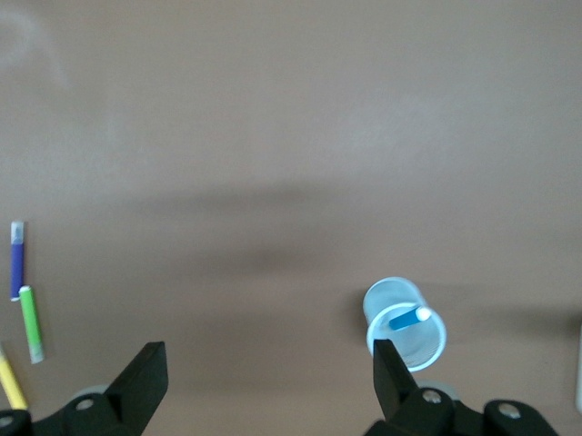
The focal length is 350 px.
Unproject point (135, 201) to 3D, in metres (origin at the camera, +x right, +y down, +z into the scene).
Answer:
(-0.242, -0.028, 0.537)

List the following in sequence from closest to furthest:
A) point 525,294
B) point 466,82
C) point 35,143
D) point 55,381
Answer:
point 466,82 < point 525,294 < point 35,143 < point 55,381

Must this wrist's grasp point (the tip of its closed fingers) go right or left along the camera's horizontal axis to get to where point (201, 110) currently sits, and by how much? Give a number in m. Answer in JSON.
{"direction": "left", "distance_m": 0.121}

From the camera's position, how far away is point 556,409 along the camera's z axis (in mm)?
504

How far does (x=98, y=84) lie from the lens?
1.698 feet

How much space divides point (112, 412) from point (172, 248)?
46.1 centimetres

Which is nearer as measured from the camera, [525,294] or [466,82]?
[466,82]

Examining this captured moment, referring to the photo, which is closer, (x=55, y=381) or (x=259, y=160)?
(x=259, y=160)

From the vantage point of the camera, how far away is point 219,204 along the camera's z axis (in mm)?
522

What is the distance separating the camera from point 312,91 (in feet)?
1.578

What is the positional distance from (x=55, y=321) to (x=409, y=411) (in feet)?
2.180

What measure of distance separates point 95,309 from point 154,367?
1.715 ft

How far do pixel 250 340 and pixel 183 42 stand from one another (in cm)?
45.1

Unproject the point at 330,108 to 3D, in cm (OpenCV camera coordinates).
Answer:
(5.1, -15.2, 48.1)

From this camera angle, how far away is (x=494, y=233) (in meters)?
0.479

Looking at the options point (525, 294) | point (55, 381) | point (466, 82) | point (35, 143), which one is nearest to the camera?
point (466, 82)

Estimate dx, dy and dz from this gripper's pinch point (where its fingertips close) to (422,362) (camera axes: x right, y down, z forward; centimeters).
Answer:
(16.8, 11.5, 26.1)

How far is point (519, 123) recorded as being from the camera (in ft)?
1.490

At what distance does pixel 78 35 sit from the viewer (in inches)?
20.10

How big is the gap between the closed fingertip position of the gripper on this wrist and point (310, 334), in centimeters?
38.9

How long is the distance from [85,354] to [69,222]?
22.7 centimetres

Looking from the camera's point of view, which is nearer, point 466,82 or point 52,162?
point 466,82

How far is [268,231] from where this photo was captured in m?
0.518

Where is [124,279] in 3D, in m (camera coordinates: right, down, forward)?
(-0.270, 0.096, 0.559)

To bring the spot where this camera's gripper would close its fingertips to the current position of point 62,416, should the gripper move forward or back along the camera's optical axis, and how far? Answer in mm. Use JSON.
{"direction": "back", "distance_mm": 64}

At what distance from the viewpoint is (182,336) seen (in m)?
0.561

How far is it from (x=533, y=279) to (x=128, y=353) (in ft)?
2.059
